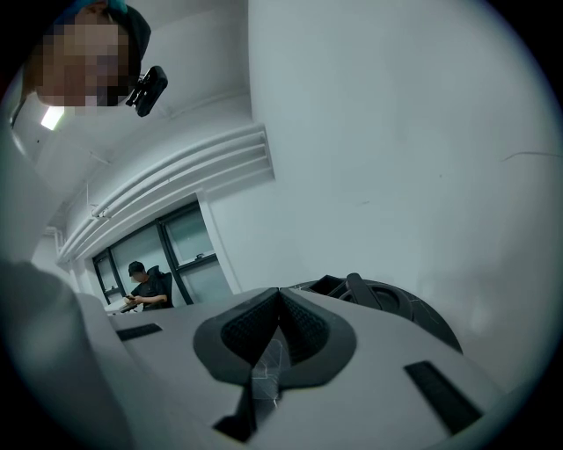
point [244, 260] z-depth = 1.60 meters
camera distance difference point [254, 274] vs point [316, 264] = 0.43 meters
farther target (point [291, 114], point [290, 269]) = point [290, 269]
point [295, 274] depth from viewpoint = 1.67 meters
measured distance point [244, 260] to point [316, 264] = 0.89 meters
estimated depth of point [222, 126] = 1.46 meters
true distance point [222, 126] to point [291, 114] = 1.38 meters
